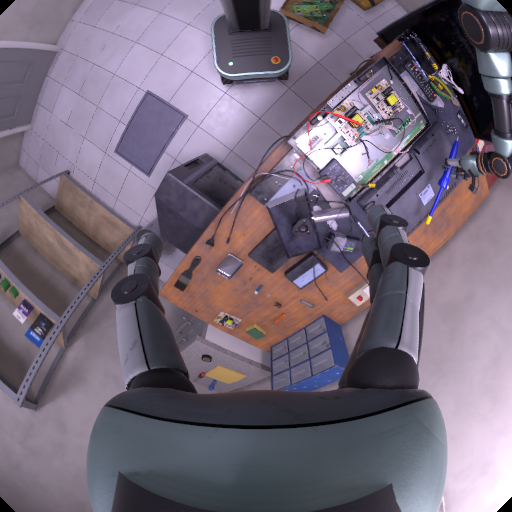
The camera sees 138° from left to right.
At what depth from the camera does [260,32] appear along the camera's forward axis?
669 mm

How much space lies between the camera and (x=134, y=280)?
84 mm

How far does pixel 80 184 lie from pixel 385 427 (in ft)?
7.254

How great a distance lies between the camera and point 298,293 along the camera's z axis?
0.931 meters

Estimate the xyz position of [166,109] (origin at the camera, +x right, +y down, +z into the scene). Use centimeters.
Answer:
(-60.9, -99.6, 111.0)

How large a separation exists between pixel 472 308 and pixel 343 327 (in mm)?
688

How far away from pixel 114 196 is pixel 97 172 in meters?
0.275

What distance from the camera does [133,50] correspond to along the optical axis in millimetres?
807

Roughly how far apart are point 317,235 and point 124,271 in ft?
5.683

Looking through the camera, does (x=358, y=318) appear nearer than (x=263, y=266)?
No

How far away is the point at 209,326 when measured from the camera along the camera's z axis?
115.4 cm

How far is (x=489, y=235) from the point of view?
1.754 ft

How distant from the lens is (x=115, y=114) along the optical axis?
1086mm

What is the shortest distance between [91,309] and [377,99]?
6.586 feet

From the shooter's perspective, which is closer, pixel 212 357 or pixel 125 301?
pixel 125 301

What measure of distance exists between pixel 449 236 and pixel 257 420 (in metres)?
1.188

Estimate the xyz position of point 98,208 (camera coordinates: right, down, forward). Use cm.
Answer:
(-133.1, -40.1, 141.4)

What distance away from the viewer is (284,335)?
111.5 cm

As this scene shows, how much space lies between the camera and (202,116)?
1.157 m

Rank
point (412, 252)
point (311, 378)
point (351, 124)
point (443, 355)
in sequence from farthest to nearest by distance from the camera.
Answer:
1. point (311, 378)
2. point (443, 355)
3. point (351, 124)
4. point (412, 252)

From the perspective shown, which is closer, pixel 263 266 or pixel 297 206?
pixel 297 206

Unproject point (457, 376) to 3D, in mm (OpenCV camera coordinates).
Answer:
(731, 437, 424)

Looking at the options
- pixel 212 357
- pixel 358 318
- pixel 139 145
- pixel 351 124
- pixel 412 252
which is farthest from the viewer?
pixel 139 145
